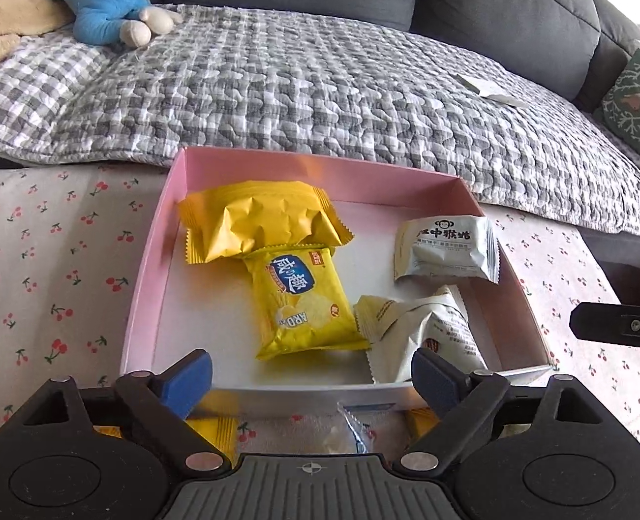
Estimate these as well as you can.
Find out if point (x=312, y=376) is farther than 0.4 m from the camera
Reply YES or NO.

NO

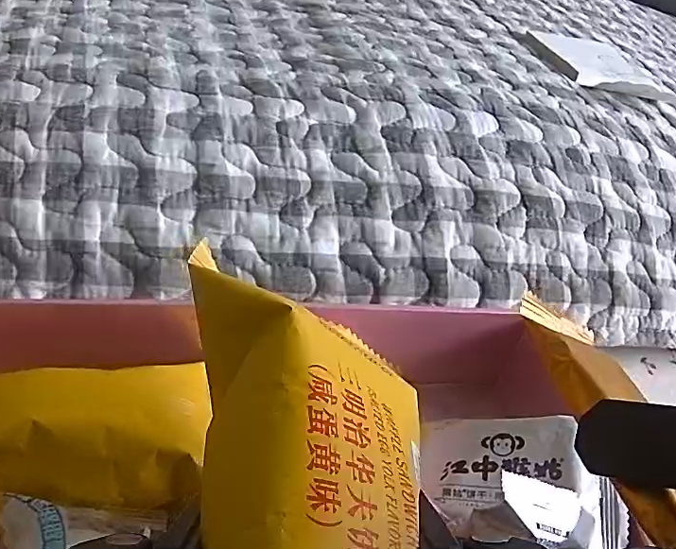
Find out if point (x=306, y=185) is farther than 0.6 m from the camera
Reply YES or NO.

NO

